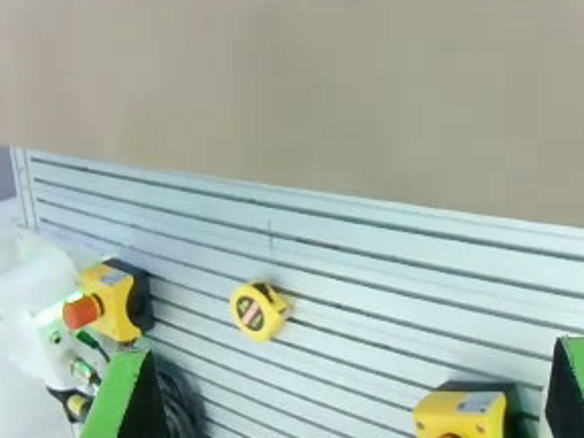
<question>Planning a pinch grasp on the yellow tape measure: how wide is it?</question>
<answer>Approx. 0.059 m</answer>
